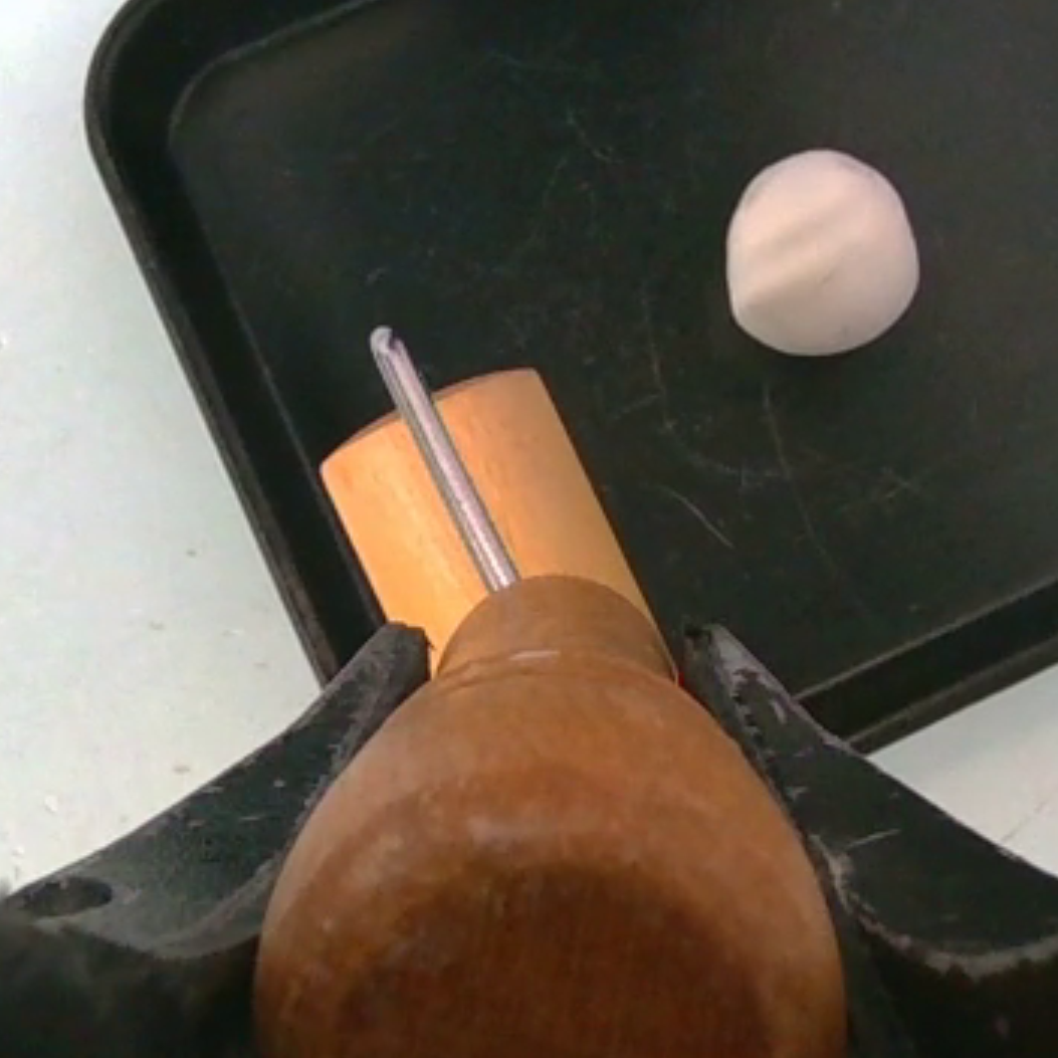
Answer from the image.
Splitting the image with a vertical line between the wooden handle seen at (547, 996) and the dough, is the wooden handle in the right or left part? Left.
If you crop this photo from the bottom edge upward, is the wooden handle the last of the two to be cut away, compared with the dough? No.
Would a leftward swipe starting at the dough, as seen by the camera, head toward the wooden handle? Yes.
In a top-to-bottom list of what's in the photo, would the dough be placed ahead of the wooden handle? Yes.
